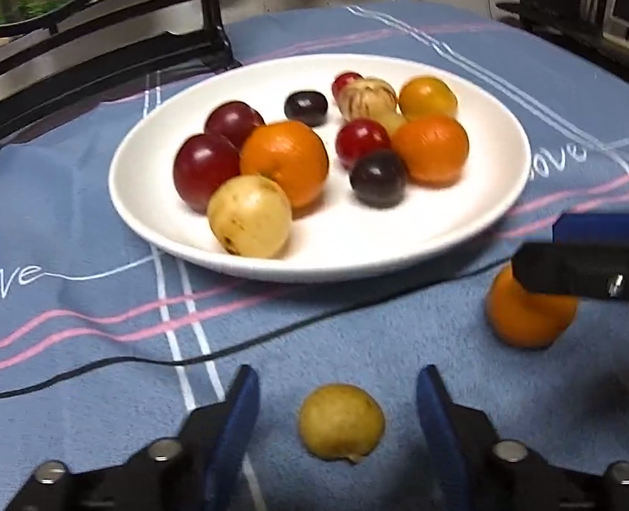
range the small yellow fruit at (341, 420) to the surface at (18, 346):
6.8in
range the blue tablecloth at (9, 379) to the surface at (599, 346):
11.1in
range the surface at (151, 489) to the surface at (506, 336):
5.3in
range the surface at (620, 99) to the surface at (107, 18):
21.2in
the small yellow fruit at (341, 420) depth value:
4.7in
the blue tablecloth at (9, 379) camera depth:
6.1in
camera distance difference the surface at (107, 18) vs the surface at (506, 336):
6.9in
